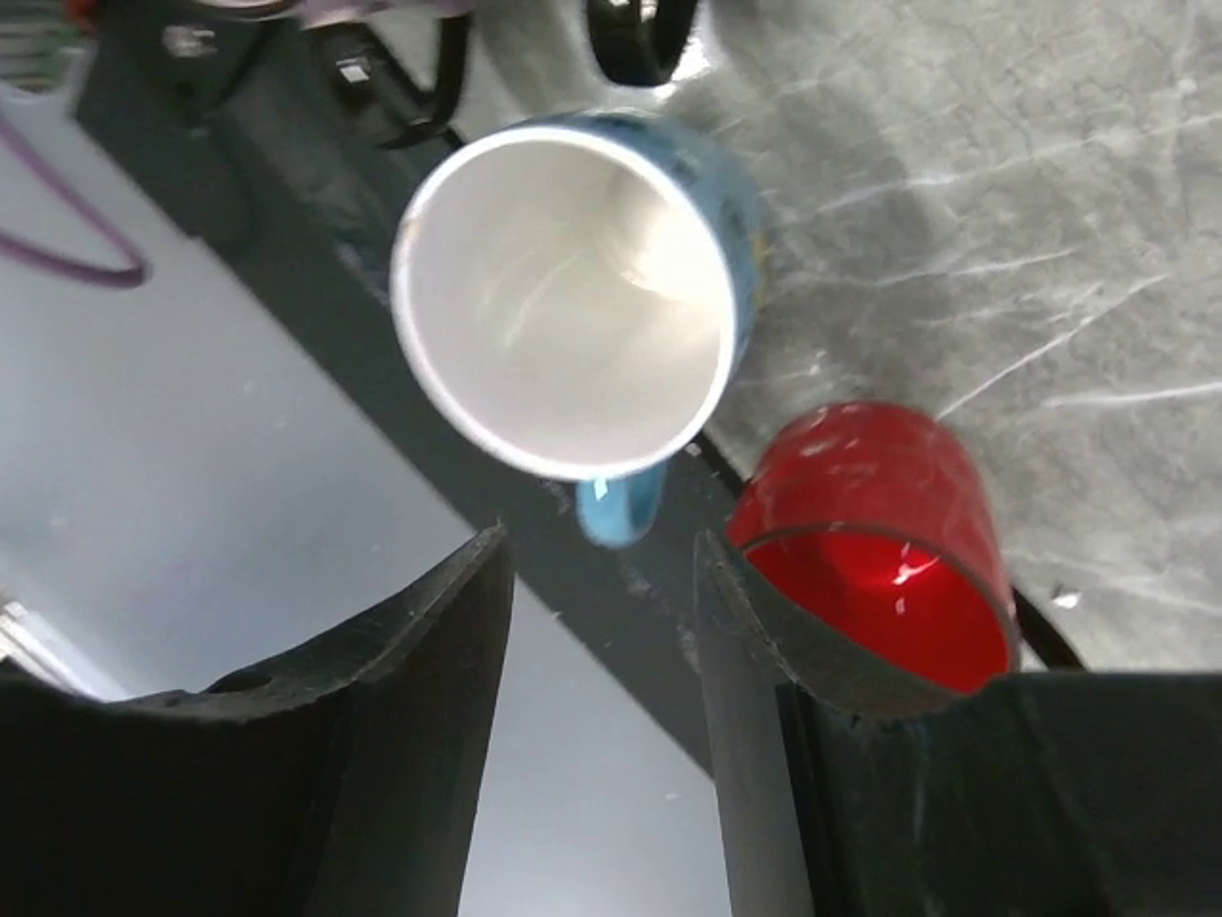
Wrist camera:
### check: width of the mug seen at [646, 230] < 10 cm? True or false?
true

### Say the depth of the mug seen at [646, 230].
257 mm

